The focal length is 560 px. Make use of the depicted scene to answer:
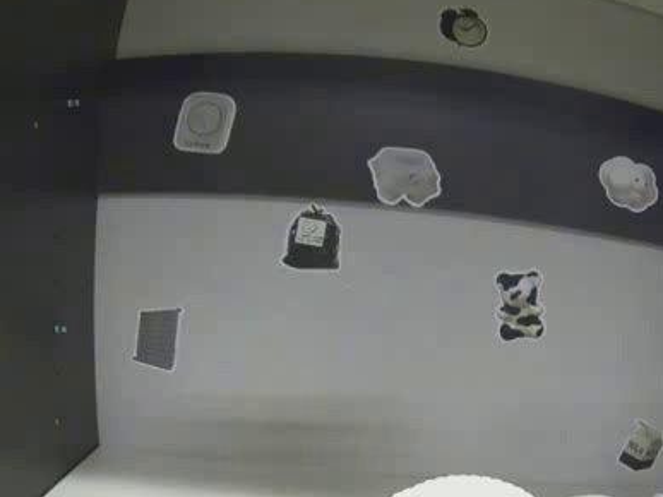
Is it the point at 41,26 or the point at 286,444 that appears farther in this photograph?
the point at 286,444

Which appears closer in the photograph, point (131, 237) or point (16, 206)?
point (16, 206)

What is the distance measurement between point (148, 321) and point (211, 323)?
49 mm

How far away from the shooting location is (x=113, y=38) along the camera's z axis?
0.377 metres

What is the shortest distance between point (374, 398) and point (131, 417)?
0.191 metres

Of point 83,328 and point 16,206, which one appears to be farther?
point 83,328

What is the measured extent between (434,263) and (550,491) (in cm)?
21.5

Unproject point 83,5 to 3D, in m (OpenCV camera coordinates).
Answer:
(-0.161, -0.204, 0.321)

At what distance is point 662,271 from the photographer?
1.166ft

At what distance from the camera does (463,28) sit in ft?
1.180

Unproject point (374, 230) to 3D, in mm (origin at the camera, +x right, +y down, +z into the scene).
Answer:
(29, -14, 371)

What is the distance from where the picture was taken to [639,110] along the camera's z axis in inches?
13.86

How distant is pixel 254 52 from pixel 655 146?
0.961 ft

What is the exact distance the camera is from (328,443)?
1.245ft

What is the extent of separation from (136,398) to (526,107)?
377 mm

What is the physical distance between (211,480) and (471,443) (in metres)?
0.195

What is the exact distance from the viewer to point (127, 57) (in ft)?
1.239

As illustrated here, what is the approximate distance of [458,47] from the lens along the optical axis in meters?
0.360

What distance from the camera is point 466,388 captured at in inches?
14.59

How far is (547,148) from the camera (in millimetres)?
360

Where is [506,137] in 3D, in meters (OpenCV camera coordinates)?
(0.119, -0.092, 0.362)
